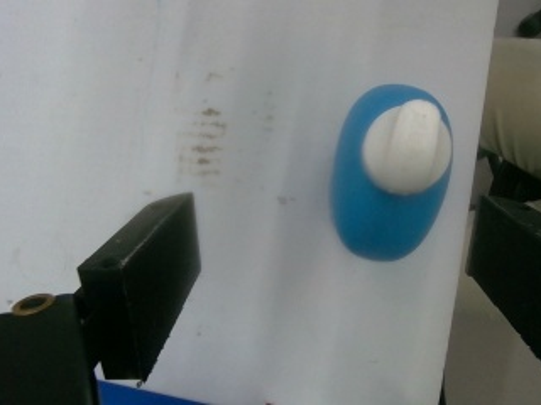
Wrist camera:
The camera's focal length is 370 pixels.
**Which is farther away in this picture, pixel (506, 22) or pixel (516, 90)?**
Pixel (506, 22)

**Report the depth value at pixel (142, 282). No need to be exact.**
77 mm

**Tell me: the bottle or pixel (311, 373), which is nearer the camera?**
The bottle

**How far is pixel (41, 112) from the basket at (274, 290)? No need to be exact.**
Not in this picture

